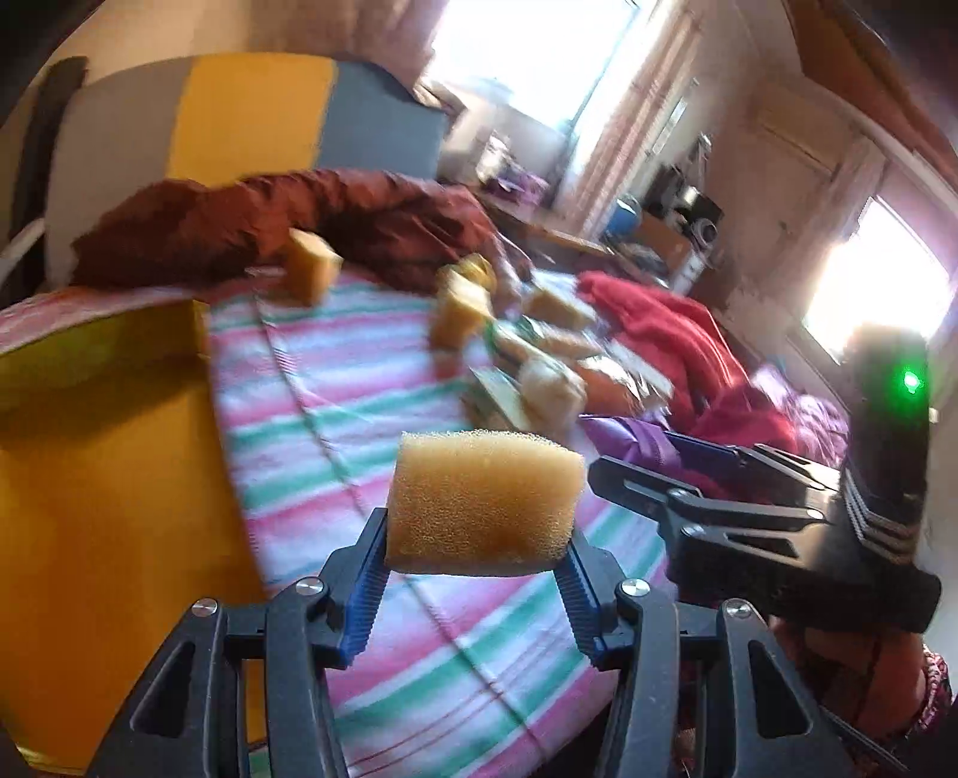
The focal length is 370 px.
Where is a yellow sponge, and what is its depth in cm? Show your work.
Location: (477, 503)
Endpoints: (388, 499), (574, 507)
Size in pixels = √((574 − 388)² + (507 − 499)²) = 186 px
Actual size ≈ 5.1 cm
Distance from the camera = focal length × actual size ÷ size in pixels = 370 × 5.1 ÷ 186 = 10.1 cm
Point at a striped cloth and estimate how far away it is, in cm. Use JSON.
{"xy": [470, 679], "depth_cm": 15.5}
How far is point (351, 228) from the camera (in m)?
0.415
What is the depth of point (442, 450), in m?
0.098
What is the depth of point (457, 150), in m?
1.052
